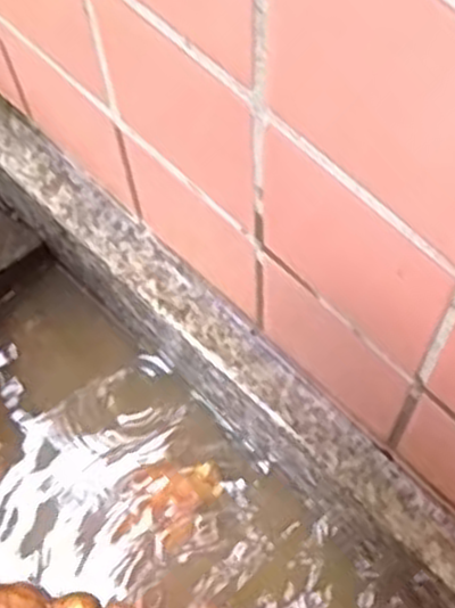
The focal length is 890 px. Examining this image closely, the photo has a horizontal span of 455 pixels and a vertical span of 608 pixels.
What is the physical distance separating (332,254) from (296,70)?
0.104 m

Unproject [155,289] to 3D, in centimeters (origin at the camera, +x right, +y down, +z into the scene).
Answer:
(-4.4, -0.8, 55.6)

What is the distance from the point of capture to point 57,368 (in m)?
0.734

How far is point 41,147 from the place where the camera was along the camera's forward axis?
60.3cm

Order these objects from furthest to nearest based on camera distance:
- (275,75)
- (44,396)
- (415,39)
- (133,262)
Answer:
(44,396) → (133,262) → (275,75) → (415,39)

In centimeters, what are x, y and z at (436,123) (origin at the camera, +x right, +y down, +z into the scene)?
(6.4, -5.5, 27.7)

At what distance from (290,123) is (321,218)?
6.0 cm

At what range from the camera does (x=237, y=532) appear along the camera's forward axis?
658 millimetres

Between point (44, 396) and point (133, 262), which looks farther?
point (44, 396)

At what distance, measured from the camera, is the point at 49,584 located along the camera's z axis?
64.2 centimetres

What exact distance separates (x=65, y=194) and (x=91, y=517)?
0.801 ft

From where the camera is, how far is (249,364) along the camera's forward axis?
537 millimetres

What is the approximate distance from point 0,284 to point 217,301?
253mm

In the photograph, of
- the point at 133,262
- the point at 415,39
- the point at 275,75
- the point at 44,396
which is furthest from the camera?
the point at 44,396

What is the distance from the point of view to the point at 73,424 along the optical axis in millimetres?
709

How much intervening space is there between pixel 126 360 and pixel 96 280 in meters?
0.081

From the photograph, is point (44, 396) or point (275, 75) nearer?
point (275, 75)

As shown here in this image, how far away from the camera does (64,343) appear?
740 mm

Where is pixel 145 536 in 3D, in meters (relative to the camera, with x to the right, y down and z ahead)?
(-0.062, 0.175, 0.657)

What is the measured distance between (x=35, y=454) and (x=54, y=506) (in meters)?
0.047

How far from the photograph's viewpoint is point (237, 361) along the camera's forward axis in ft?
1.769

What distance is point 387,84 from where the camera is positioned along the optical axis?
28.6 cm
